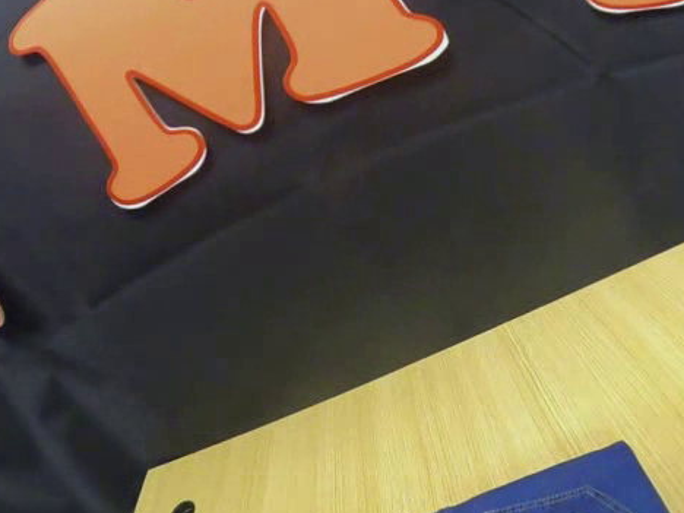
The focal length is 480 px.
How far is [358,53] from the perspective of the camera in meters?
0.391

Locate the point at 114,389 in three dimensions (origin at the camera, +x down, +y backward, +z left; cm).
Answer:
(19.6, -59.2, 33.7)

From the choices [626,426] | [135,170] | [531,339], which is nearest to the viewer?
[626,426]

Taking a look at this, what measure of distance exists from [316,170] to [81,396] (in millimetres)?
517

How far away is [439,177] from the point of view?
46.0 centimetres

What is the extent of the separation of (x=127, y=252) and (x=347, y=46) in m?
0.325

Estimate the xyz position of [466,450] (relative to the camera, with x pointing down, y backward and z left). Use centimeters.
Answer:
(22.7, -43.0, -12.5)

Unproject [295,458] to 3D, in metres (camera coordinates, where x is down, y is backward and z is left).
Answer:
(0.295, -0.559, 0.070)

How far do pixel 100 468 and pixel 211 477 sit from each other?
228 mm

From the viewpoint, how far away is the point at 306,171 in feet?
1.474

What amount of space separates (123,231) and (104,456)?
0.467m

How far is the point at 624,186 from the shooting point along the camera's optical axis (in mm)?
473

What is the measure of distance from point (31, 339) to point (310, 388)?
16.52 inches

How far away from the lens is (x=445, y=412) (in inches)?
19.66

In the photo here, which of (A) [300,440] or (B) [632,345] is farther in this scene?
(A) [300,440]

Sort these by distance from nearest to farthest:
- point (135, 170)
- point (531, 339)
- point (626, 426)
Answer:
point (626, 426), point (135, 170), point (531, 339)

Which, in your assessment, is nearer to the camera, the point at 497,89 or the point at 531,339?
the point at 497,89

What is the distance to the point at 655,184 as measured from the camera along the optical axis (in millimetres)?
474

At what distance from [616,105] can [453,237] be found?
250mm

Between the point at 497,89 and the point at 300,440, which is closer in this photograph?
the point at 497,89

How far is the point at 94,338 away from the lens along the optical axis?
1.779ft

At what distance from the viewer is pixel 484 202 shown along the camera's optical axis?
0.477 m

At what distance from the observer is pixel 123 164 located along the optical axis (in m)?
0.431
